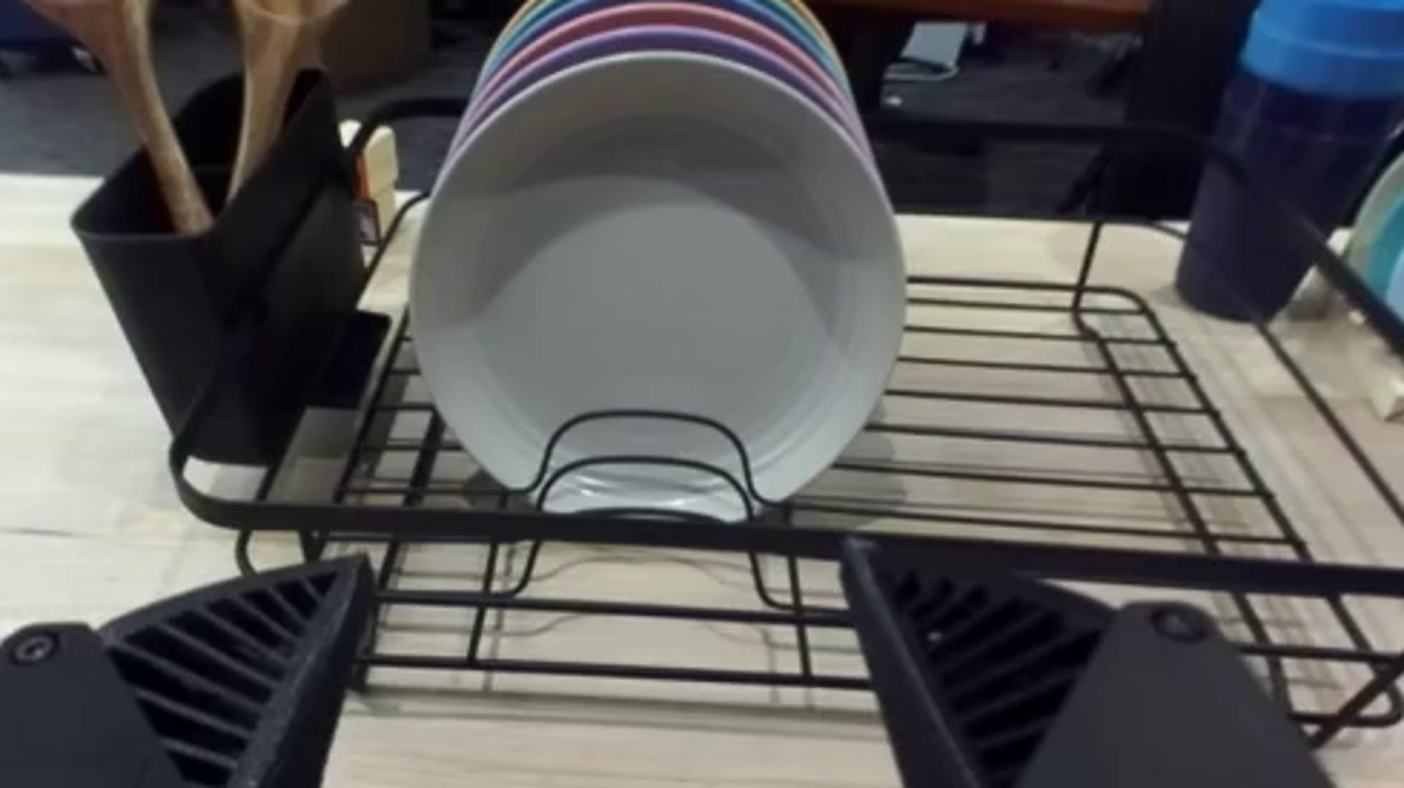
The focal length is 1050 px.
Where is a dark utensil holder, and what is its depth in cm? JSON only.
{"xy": [233, 296], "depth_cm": 35.5}
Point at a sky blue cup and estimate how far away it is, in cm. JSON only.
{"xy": [1330, 70], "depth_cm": 45.7}
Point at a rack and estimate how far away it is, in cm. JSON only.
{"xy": [1061, 459], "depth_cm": 45.2}
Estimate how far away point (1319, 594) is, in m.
0.28
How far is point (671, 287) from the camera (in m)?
0.39
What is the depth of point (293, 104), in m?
0.42
